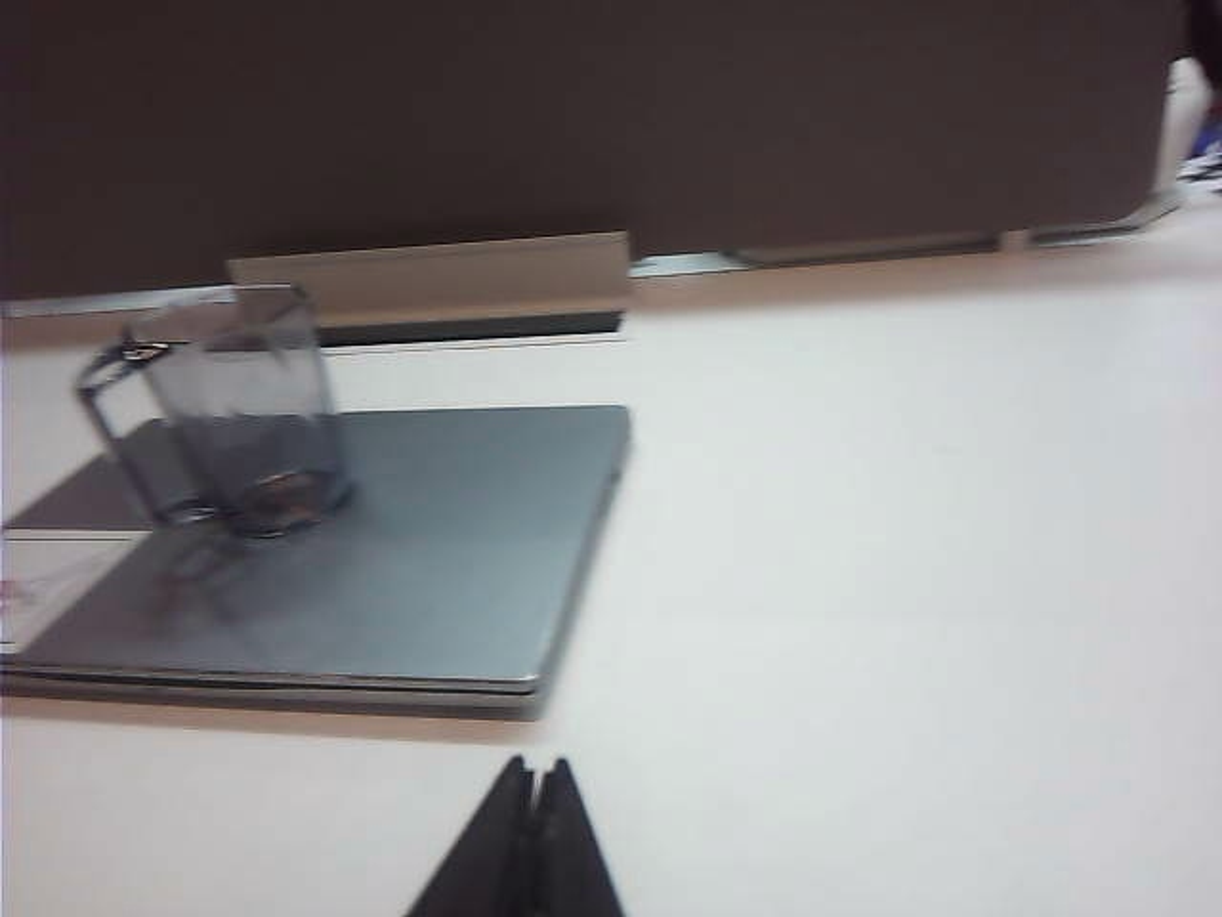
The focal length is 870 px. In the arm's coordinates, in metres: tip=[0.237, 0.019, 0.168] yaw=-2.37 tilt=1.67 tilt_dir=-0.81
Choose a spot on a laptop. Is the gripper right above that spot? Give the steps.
Laptop: pixel (461, 554)
Where the gripper would land: below the picture
Gap right in the picture ≈ -0.083 m
Gap up in the picture ≈ 0.258 m
Picture right, in the arm's axes = (cos(yaw), sin(yaw)) = (cos(-2.37), sin(-2.37)) = (-0.717, -0.697)
Picture up, in the arm's axes = (-sin(yaw), cos(yaw)) = (0.697, -0.717)
Move = gap right × picture right + gap up × picture up = -0.083 × (-0.717, -0.697) + 0.258 × (0.697, -0.717) = (0.239, -0.127) m
New position = tip + move = (0.237, 0.019) + (0.239, -0.127) = (0.476, -0.108) m
Distance to move = √(0.239² + (-0.127)²) = 0.271 m
Lined up (within 0.02 m)? 0.271 ≥ 0.02, so no
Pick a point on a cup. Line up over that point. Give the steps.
Cup: pixel (239, 405)
Where the gripper would land: below the picture
Gap right in the picture ≈ -0.175 m
Gap up in the picture ≈ 0.285 m
Picture right, in the arm's axes = (cos(yaw), sin(yaw)) = (cos(-2.37), sin(-2.37)) = (-0.717, -0.697)
Picture up, in the arm's axes = (-sin(yaw), cos(yaw)) = (0.697, -0.717)
Move = gap right × picture right + gap up × picture up = -0.175 × (-0.717, -0.697) + 0.285 × (0.697, -0.717) = (0.324, -0.082) m
New position = tip + move = (0.237, 0.019) + (0.324, -0.082) = (0.561, -0.063) m
Distance to move = √(0.324² + (-0.082)²) = 0.334 m
Lined up before moving (within 0.02 m)? 0.334 ≥ 0.02, so no
